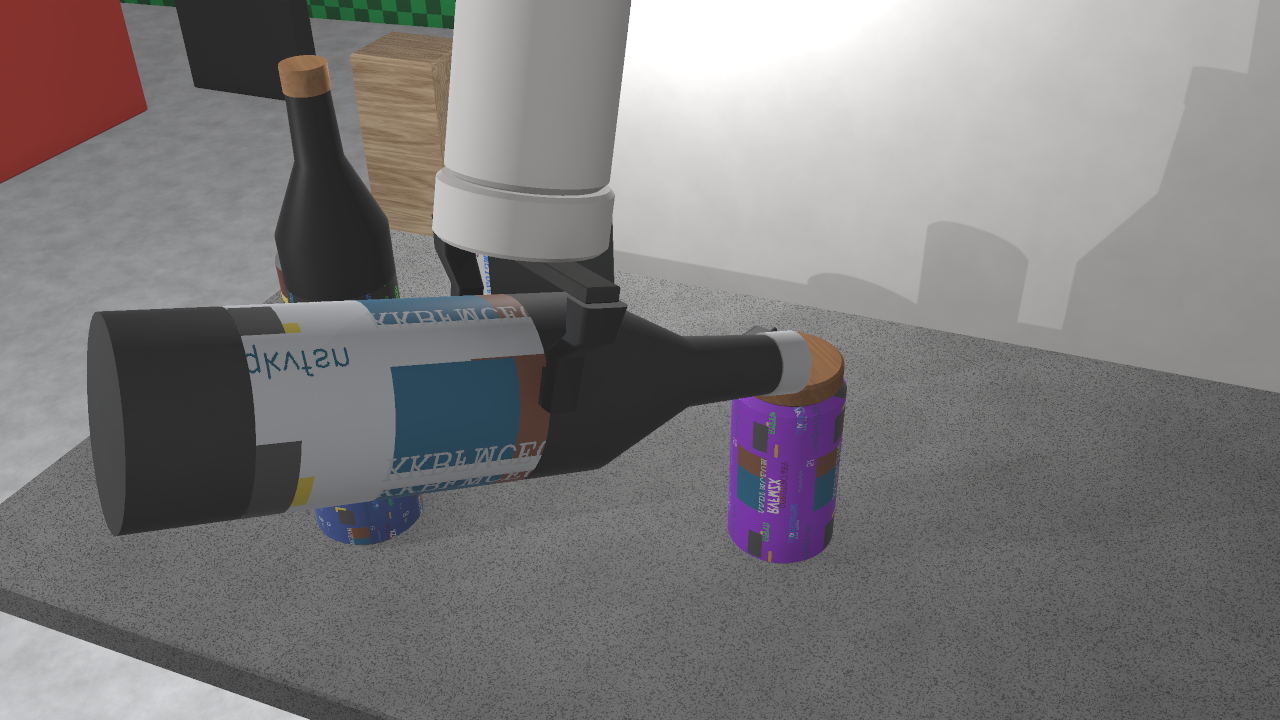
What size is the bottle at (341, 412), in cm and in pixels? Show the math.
Physical size ≈ 30.2 cm
Endpoints: (89, 424), (797, 392)
Size in the image = √((797 - 89)² + (424 - 392)²) = 709 px
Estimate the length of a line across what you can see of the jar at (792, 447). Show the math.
Physical size ≈ 6.9 cm
Endpoints: (730, 442), (840, 452)
Size in the image = √((840 - 730)² + (452 - 442)²) = 110 px
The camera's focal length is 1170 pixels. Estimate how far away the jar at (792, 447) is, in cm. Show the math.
Distance from the camera = focal length · physical size / size in the image = 1170 · 6.9 / 110 = 73.4 cm
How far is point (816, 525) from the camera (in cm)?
76.1
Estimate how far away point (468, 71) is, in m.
0.413
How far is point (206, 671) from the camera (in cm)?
73.0
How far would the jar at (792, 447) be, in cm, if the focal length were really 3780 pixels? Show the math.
Distance from the camera = focal length · physical size / size in the image = 3780 · 6.9 / 110 = 237.1 cm
